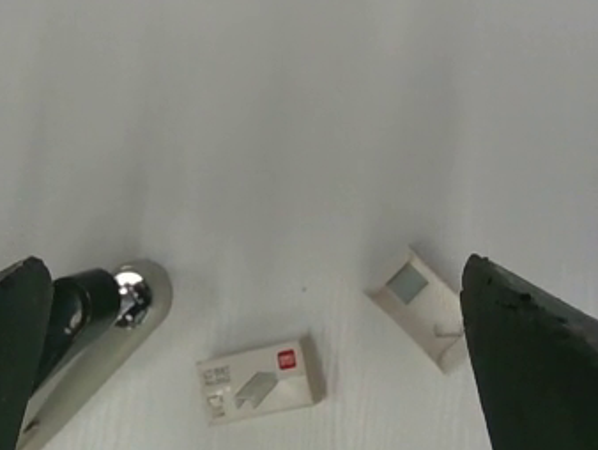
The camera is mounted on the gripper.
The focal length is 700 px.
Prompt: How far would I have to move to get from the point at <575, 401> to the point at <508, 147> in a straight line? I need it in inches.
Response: Somewhere around 9.4 in.

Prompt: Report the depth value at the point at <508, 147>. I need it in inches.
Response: Roughly 12.7 in from the viewpoint.

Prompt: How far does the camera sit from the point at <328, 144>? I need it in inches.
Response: Roughly 13.5 in.

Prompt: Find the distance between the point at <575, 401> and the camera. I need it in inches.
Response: Close to 3.9 in.

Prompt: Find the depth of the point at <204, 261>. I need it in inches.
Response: I'd estimate 14.0 in.

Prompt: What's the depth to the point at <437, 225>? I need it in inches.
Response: Depth: 13.0 in.

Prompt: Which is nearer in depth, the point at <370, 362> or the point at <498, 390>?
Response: The point at <498, 390> is nearer the lens.

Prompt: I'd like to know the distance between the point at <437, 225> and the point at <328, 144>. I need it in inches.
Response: My estimate is 2.6 in.

